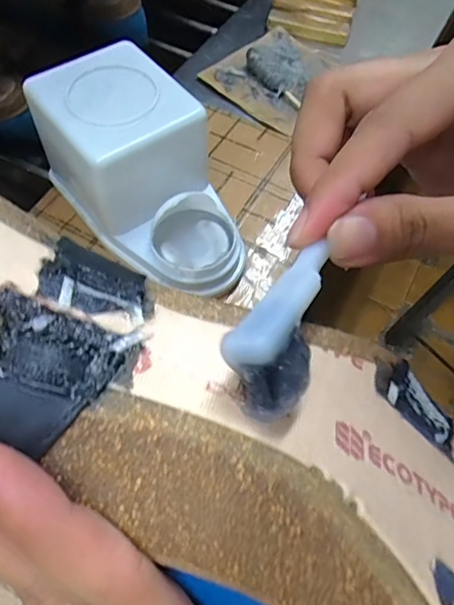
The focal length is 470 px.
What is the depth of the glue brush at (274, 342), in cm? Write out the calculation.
Edges: (307, 247), (279, 419)
Physical size across the view ≈ 4.4 cm
Size in pixels = √((307 - 279)² + (419 - 247)²) = 174 px
Depth = focal length · physical size / size in pixels = 470 · 4.4 / 174 = 11.9 cm
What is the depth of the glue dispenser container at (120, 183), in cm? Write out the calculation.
Edges: (118, 41), (198, 296)
Physical size across the view ≈ 20.4 cm
Size in pixels = √((198 - 118)² + (296 - 41)²) = 267 px
Depth = focal length · physical size / size in pixels = 470 · 20.4 / 267 = 35.9 cm
